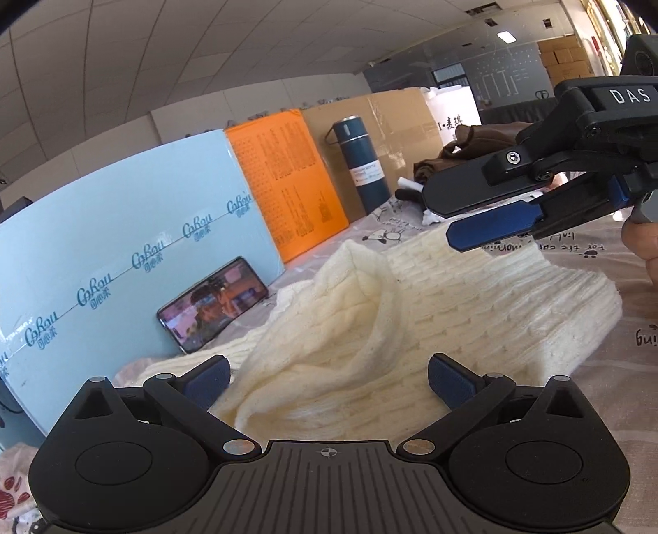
Query: What's the camera's distance to pixel (213, 77)? No need to be exact.
Result: 3.1 m.
Query: Find the distance between pixel (337, 73) and pixel (126, 352). No need to be exact.
Result: 5.9 m.
Query: Depth to pixel (126, 352), please. No need to be exact.
Result: 0.3 m.
Query: What's the distance to pixel (261, 44) from the camera position? No need to be exact.
Result: 2.7 m.
Query: Which of pixel (211, 126) and pixel (337, 73) is the camera farther from?
Result: Pixel (337, 73).
Query: depth of pixel (444, 51)
No need to be exact.
Result: 4.0 m.
Query: Check: pixel (208, 60) nearer than 6 m to camera? Write 1 for yes and 0 for no.
Result: 1
